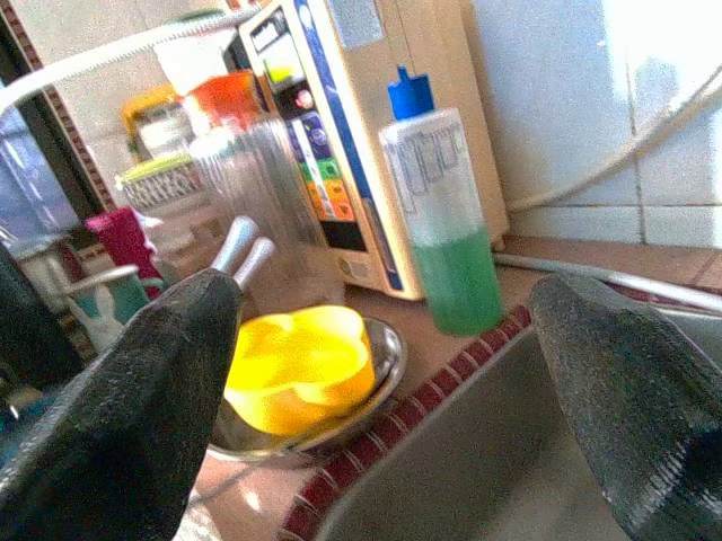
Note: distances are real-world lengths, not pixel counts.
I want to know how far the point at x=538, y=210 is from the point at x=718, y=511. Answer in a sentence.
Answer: Between the point at x=538, y=210 and the point at x=718, y=511, the distance is 0.449 m.
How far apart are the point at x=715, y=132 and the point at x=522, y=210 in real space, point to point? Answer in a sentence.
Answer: Taking depth into account, the point at x=715, y=132 and the point at x=522, y=210 are 0.183 m apart.
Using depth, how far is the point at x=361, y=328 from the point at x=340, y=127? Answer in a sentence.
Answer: The straight-line distance between the point at x=361, y=328 and the point at x=340, y=127 is 0.166 m.
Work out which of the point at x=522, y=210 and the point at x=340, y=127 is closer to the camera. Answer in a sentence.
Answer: Measured from the camera, the closer of the point at x=522, y=210 and the point at x=340, y=127 is the point at x=340, y=127.
